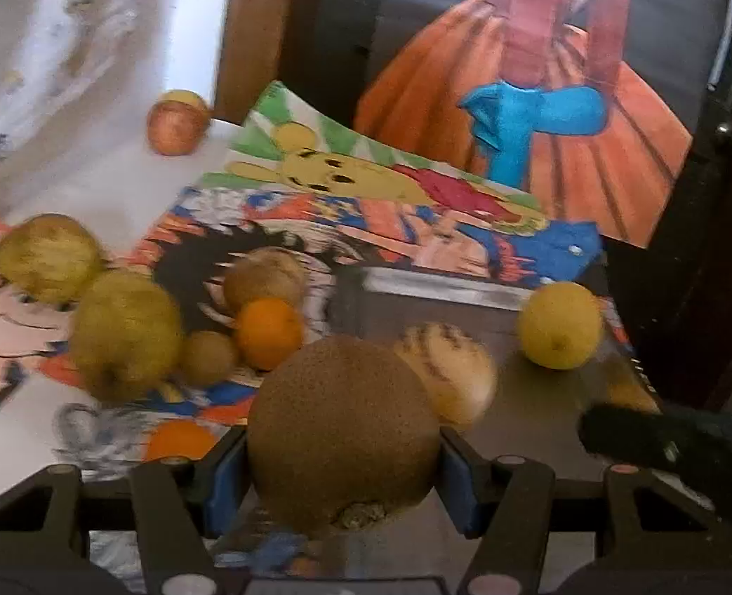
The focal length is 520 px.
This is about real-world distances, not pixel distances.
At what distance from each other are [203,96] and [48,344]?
1.504 feet

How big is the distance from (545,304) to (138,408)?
0.232m

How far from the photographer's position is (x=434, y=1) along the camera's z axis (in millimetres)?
717

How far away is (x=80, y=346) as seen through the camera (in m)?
0.194

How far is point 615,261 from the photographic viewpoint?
92.7cm

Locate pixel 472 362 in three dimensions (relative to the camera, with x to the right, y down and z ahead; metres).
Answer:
(0.050, 0.030, 0.239)

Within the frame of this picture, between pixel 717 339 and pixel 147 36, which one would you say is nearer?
pixel 147 36

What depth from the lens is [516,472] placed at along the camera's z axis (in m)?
0.098

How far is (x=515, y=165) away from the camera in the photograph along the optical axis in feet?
2.770

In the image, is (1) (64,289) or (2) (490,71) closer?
(1) (64,289)

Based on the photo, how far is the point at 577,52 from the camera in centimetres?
73.8

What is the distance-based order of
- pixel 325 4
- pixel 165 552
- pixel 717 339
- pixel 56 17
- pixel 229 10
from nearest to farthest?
pixel 165 552 < pixel 56 17 < pixel 229 10 < pixel 325 4 < pixel 717 339

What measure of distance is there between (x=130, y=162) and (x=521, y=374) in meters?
0.415

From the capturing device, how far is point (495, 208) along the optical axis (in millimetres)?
577

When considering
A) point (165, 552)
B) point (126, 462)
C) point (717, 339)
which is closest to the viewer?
point (165, 552)

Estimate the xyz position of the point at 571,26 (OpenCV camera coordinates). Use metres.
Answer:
(0.337, -0.440, 0.716)

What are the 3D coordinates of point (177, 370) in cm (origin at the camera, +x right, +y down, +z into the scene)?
(-9.3, 3.6, 24.3)

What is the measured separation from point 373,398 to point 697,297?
1.013 metres

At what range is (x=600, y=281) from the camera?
0.412 meters

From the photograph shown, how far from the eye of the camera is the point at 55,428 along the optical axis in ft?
0.616

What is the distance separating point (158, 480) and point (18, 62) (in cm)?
35.0

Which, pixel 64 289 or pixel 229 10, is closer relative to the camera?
pixel 64 289

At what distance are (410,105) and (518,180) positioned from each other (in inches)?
8.92
